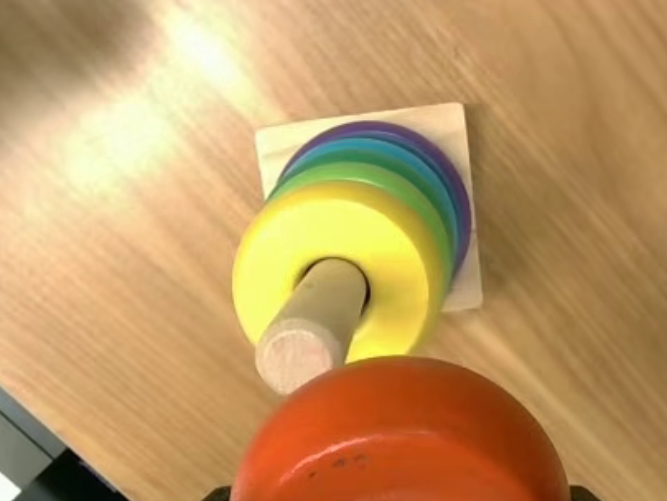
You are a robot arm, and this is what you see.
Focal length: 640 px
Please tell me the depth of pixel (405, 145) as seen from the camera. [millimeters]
217 mm
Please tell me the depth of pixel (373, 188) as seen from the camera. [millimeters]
158 mm
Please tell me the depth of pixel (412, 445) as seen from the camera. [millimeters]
78 mm
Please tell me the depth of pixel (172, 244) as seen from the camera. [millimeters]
292 mm
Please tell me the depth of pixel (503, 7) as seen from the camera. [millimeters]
259 mm
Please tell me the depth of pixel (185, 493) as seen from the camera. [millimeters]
313 mm
